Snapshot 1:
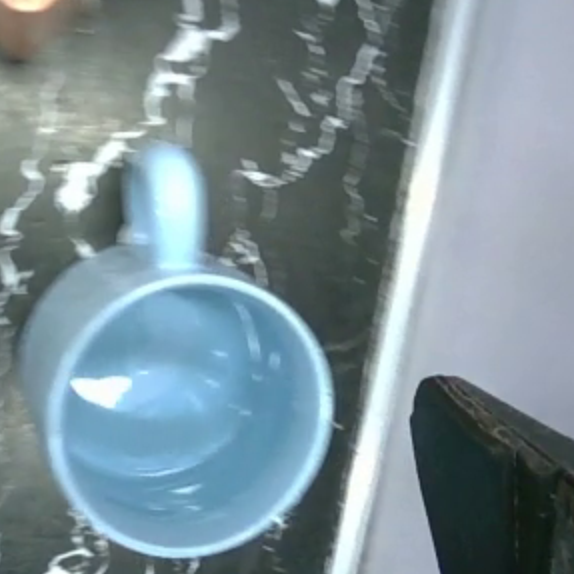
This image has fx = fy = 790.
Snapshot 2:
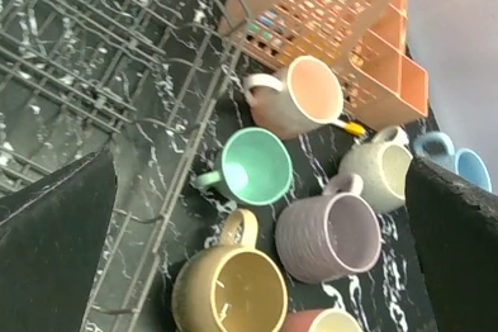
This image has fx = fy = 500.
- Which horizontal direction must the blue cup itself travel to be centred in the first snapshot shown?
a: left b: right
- b
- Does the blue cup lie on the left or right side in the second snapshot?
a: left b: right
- b
